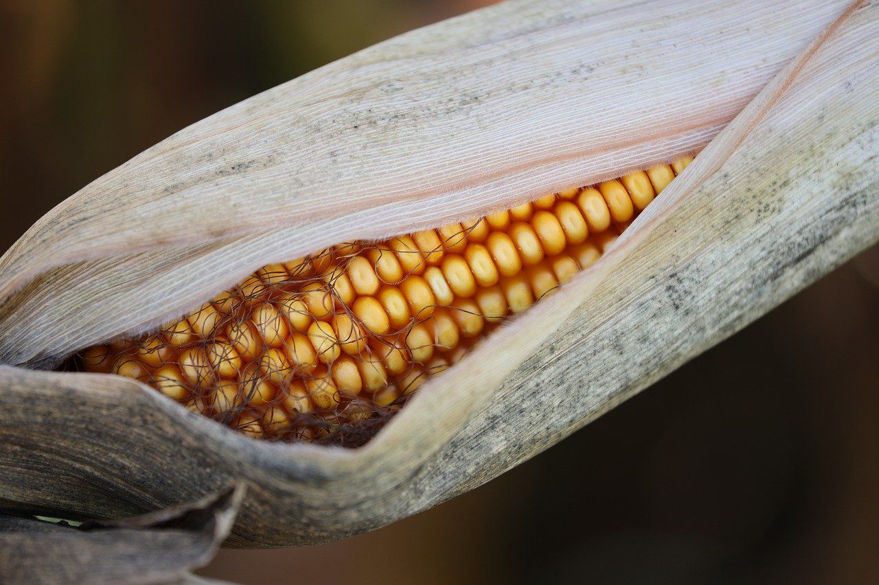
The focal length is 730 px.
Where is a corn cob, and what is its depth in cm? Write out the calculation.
Location: (371, 315)
Edge pixels: (77, 368), (687, 162)
Apparent size = √((687 − 77)² + (368 − 162)²) = 644 px
Physical size ≈ 11.5 cm
Depth = focal length × physical size ÷ apparent size = 730 × 11.5 ÷ 644 = 13.0 cm
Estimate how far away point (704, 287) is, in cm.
12.9
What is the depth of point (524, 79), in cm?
13.6
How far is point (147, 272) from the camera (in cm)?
12.3
